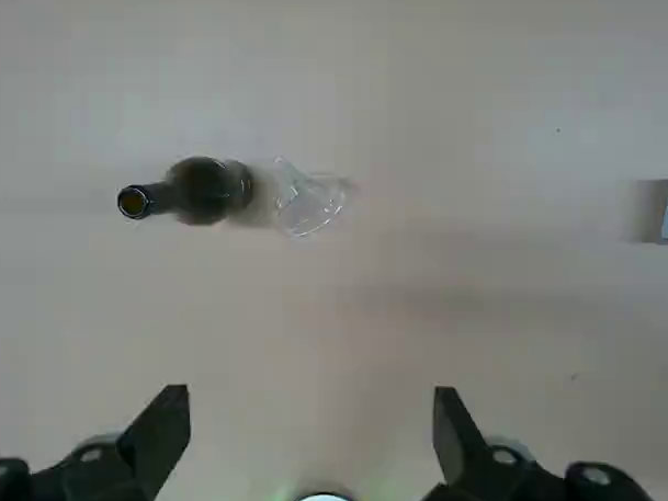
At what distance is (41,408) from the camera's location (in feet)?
2.325

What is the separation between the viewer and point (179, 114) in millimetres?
621

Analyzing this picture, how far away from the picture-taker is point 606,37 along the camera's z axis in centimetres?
59.6

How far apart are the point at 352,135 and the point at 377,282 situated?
0.225 meters

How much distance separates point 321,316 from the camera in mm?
673

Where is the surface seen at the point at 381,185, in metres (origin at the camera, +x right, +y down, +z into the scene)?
(0.070, -0.096, 0.636)

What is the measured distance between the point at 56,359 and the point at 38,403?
0.090 m

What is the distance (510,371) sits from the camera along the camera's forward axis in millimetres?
686

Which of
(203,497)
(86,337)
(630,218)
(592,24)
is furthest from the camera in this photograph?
(203,497)

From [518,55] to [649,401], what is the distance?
0.597m

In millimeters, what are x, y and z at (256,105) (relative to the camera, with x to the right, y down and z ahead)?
(-113, -209, 618)

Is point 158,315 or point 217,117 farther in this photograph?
point 158,315

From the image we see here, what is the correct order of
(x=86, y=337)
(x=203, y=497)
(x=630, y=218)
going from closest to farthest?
(x=630, y=218) → (x=86, y=337) → (x=203, y=497)

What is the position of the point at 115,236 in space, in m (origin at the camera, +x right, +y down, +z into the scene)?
(-0.337, -0.022, 0.655)

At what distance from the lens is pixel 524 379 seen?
2.260 ft

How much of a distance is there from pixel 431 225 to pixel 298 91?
10.90 inches

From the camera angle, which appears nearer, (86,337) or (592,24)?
(592,24)

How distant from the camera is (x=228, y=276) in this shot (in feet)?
2.178

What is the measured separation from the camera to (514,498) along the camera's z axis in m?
0.082

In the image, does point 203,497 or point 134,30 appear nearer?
point 134,30

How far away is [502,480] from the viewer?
0.087 metres

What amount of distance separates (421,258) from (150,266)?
421 mm

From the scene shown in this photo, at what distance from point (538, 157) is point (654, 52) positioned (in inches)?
8.27
